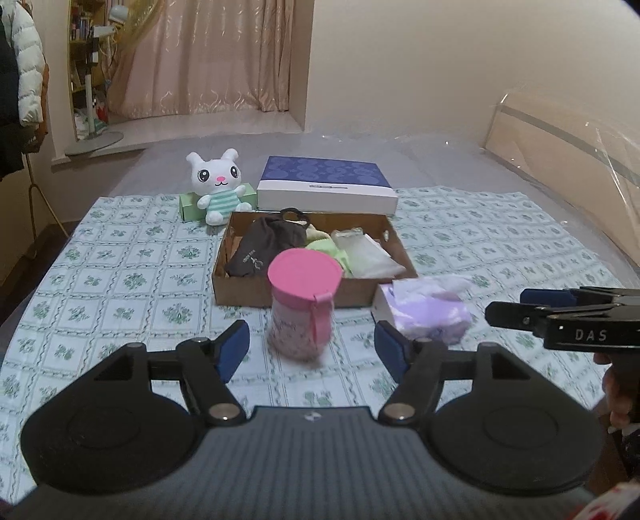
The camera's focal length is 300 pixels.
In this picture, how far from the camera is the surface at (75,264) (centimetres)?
Approximately 49.4 centimetres.
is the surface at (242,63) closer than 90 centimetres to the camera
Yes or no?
No
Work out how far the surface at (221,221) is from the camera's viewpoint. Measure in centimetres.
That's 64.5 centimetres.
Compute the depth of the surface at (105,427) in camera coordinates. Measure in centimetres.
Depth: 4.5 centimetres.
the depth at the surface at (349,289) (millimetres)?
472 millimetres from the camera.
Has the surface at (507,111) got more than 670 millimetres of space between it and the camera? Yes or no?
Yes
